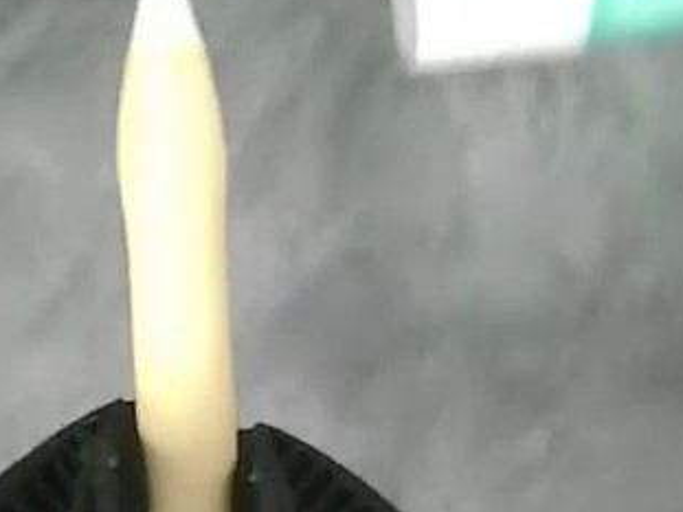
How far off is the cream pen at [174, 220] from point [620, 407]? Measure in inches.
It comes to 3.8 in.
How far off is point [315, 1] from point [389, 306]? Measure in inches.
It comes to 2.0 in.
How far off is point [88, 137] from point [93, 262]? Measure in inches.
It comes to 0.8 in.
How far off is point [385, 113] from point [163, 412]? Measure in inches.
It comes to 2.4 in.
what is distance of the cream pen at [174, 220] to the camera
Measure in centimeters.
About 11.2 cm.
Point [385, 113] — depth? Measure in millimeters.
That's 154 mm.
